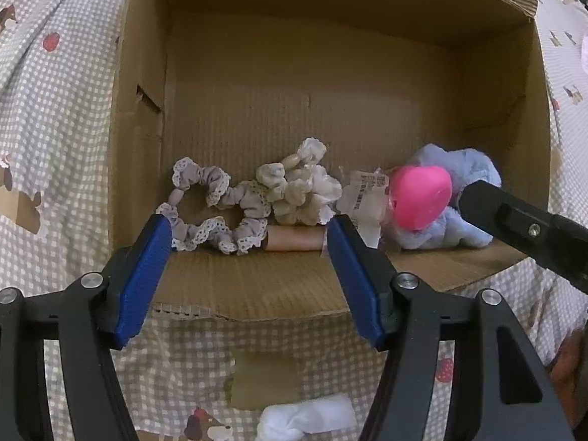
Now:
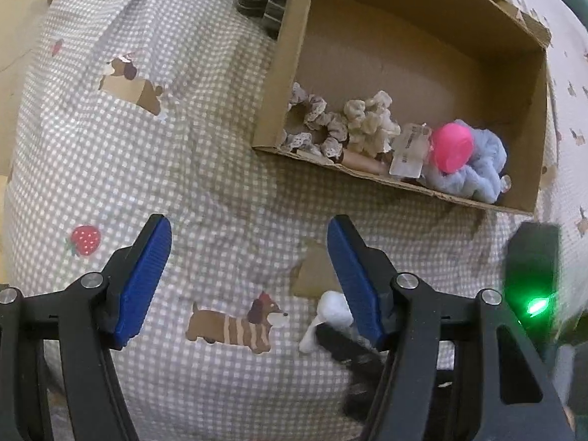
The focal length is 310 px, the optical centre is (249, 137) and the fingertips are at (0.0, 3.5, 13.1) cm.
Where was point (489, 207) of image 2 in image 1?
[481, 262]
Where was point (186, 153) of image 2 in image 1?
[72, 273]
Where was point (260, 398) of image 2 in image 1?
out of view
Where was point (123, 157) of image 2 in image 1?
[19, 283]
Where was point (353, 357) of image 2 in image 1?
out of view
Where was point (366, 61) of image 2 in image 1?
[285, 95]
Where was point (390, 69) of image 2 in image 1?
[321, 97]
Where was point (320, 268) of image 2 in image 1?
[254, 382]
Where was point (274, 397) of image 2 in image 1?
out of view
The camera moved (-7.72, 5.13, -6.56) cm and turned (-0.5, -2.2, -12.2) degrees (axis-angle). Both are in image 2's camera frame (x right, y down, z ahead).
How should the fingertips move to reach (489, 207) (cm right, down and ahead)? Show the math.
Match in image 1: (481, 262)
Lens distortion: too large to triangulate
Estimated depth ~ 19.8 cm
Right of the camera ~ 20.1 cm
Down from the camera ~ 5.9 cm
Offset = (right, down, depth) - fingertips = (20.1, 5.9, 19.8) - (0.0, 3.5, 13.1) = (20.1, 2.4, 6.7) cm
If I closed now, would that point be between the fingertips? no
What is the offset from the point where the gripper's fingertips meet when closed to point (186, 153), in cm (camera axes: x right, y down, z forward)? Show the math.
Match in image 1: (72, 273)
Lens distortion: too large to triangulate
Estimated depth ~ 23.2 cm
Right of the camera = (x - centre x) * depth / focal length = (186 - 249) * 23.2 / 310 = -4.7 cm
Down from the camera = (y - centre y) * depth / focal length = (153 - 137) * 23.2 / 310 = 1.2 cm
Offset = (right, down, depth) - fingertips = (-4.7, 1.2, 23.2) - (0.0, 3.5, 13.1) = (-4.7, -2.3, 10.1) cm
If I closed now, would that point be between the fingertips? no
